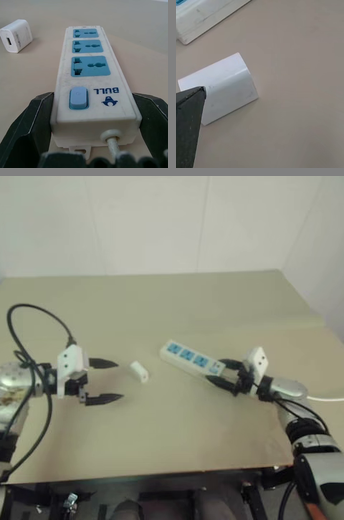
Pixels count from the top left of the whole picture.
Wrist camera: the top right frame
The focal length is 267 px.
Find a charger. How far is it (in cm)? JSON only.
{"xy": [220, 87], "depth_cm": 17.1}
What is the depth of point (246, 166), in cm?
17.1
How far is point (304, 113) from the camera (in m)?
0.19
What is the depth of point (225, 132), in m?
0.19
